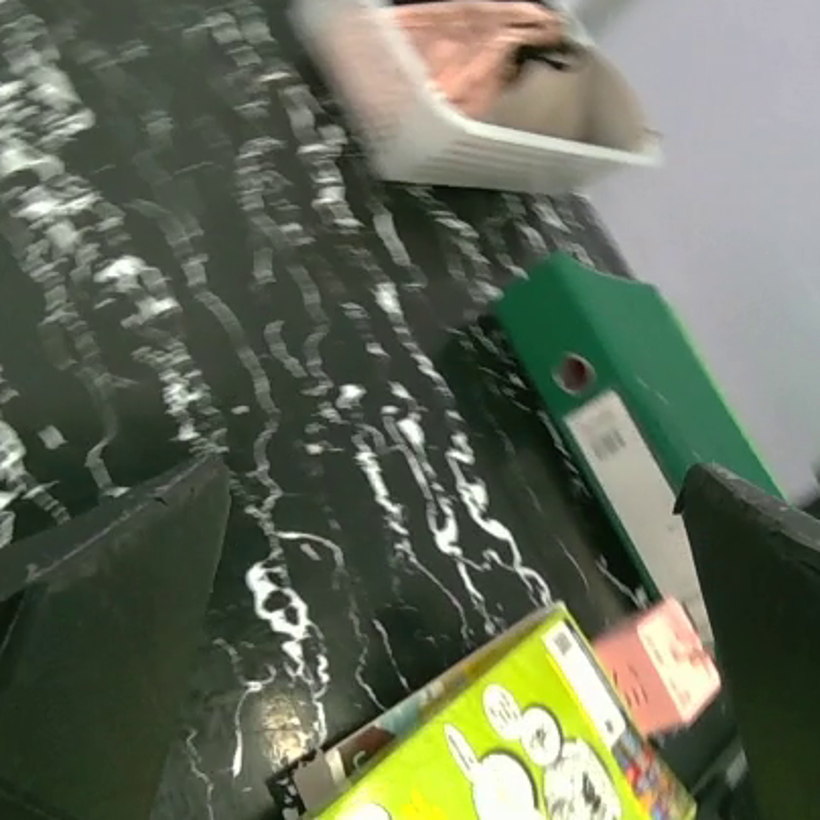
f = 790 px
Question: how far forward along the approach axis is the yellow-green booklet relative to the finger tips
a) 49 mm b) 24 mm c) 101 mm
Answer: b) 24 mm

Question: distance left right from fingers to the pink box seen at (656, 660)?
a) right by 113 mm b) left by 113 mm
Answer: a) right by 113 mm

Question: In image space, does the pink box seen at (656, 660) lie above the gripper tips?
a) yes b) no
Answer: b) no

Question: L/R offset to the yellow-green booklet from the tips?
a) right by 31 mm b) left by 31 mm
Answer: a) right by 31 mm

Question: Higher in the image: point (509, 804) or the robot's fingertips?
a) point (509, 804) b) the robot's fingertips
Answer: b) the robot's fingertips

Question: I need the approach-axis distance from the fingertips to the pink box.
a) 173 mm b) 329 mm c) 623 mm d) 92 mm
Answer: d) 92 mm

